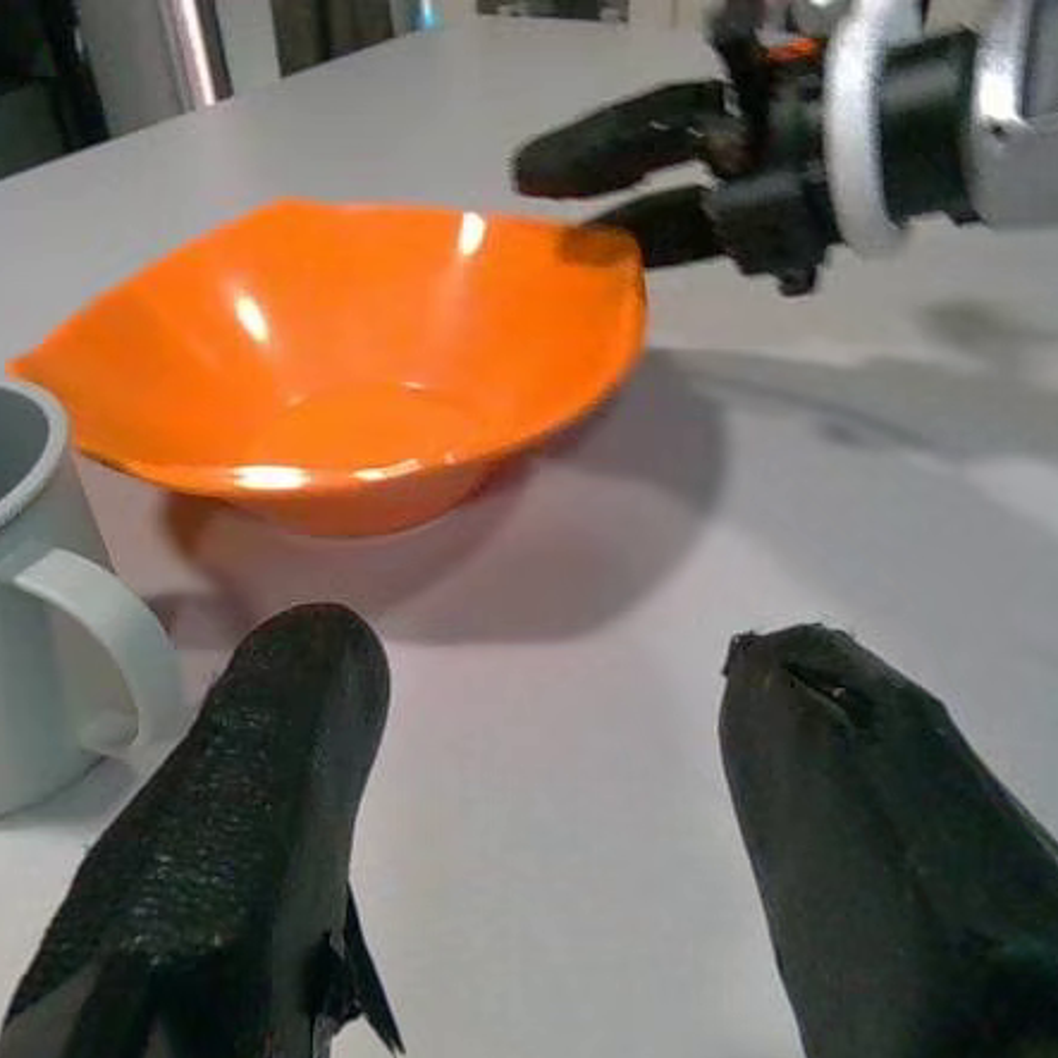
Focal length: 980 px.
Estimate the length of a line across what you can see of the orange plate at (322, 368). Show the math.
Actual size ≈ 17.2 cm
Edge pixels: (28, 353), (617, 383)
Apparent size = √((617 - 28)² + (383 - 353)²) = 590 px
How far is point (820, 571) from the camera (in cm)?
27.7
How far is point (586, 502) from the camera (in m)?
0.308
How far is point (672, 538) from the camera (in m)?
0.292
